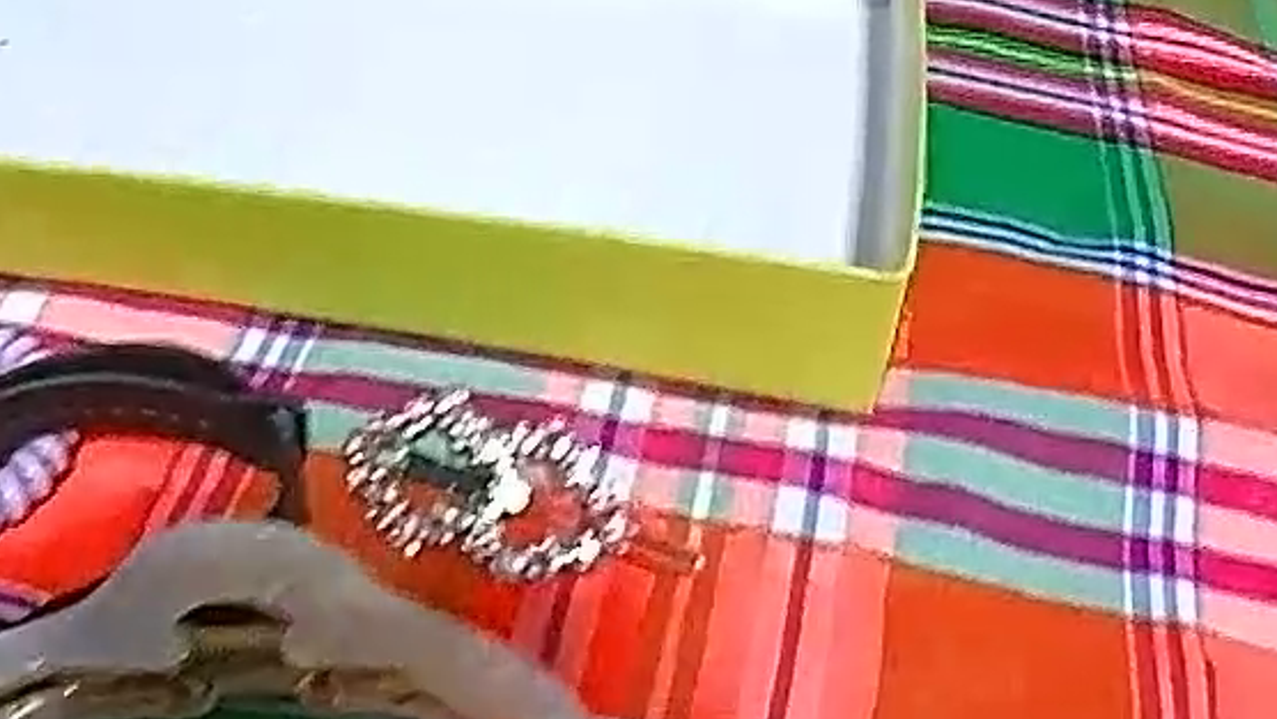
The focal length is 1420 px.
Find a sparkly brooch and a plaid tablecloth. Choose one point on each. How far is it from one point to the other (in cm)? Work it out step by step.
Sparkly brooch: pixel (478, 467), depth ~ 23.7 cm
Plaid tablecloth: pixel (1248, 674), depth ~ 20.7 cm
Gap across the image ~ 13.3 cm
Depth gap = 23.7 - 20.7 = 3.0 cm
Distance = sqrt(gap across the image**2 + depth gap**2) = sqrt(13.3**2 + 3.0**2) = 13.6 cm
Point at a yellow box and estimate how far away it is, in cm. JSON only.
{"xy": [260, 214], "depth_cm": 24.4}
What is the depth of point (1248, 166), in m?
0.28
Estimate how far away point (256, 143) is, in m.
0.29
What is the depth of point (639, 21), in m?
0.32
